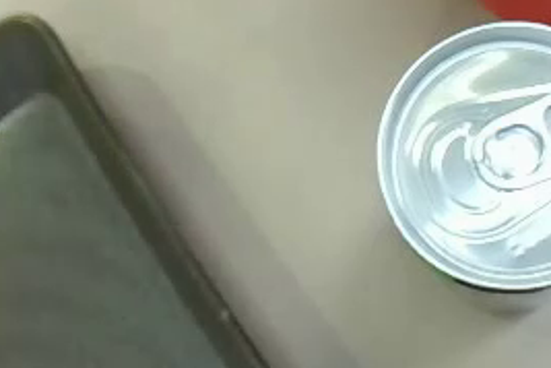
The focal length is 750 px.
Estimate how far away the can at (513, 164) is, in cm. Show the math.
Physical span: about 4.9 cm
Edges: (513, 23), (513, 290)
Span in the image = 290 - 23 = 267 px
Distance from the camera = focal length * physical span / span in the image = 750 * 4.9 / 267 = 13.8 cm
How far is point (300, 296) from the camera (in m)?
0.25
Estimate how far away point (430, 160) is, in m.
0.13
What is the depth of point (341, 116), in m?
0.26
